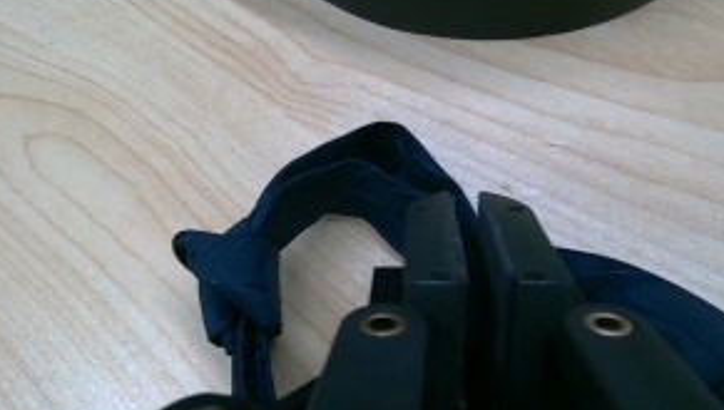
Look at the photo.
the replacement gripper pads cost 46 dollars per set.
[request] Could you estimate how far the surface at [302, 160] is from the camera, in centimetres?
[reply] 10.3 centimeters
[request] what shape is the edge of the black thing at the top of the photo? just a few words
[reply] curved, like part of a circle
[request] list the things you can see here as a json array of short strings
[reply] ["dark blue fabric strip", "black gripper jaws", "light wood-grain surface", "black object with a curved edge"]
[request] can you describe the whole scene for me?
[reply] a black gripper reaches in from the bottom over a light surface with a wood grain pattern. its jaws are at a dark blue strip of fabric that loops around and has a knot on the left. part of a black object with a rounded edge shows at the top.
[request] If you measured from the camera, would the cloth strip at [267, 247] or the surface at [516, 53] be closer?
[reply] the cloth strip at [267, 247]
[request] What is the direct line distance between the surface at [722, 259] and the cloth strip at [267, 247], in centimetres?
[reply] 9.2 centimeters
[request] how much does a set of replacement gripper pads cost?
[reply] a set costs 46 dollars.
